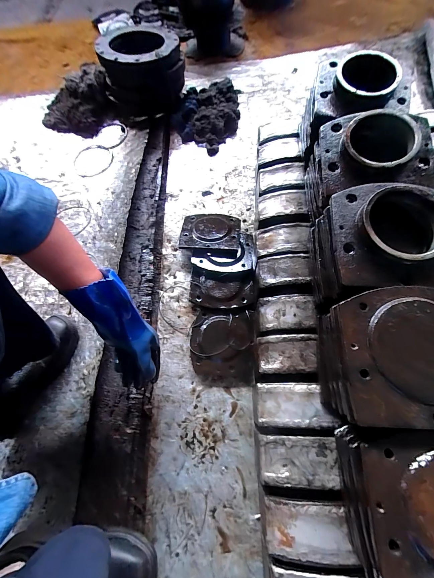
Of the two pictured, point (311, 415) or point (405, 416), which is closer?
point (405, 416)

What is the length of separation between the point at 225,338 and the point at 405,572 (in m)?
0.409

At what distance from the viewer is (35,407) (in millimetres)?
552

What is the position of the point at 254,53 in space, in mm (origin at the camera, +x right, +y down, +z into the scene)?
(235, -1463, 1564)

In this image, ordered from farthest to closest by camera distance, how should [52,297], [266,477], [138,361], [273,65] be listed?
[273,65], [52,297], [138,361], [266,477]

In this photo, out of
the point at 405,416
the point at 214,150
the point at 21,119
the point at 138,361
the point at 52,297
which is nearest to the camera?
the point at 405,416

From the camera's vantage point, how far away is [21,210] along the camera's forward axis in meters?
0.311

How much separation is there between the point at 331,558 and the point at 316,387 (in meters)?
0.195

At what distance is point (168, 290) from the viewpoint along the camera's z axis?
63.1cm

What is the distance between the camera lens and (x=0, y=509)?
7.56 inches

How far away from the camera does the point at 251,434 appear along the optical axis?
0.517 meters

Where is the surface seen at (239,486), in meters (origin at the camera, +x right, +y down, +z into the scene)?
(0.043, 0.381, 0.485)

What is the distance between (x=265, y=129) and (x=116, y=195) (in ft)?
1.563

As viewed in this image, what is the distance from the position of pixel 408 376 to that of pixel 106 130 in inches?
48.81

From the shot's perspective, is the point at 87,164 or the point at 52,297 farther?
the point at 87,164

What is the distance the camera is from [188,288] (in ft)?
2.073

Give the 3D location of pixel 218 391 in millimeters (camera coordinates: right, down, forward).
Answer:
(4, 225, 551)

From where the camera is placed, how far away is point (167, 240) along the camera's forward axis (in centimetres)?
69.7

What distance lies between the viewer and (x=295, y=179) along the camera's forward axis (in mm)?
547

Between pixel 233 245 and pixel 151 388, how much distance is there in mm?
388

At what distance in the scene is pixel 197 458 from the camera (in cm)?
50.1

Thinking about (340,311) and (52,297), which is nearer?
(340,311)

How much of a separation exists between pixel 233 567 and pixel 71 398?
431 mm
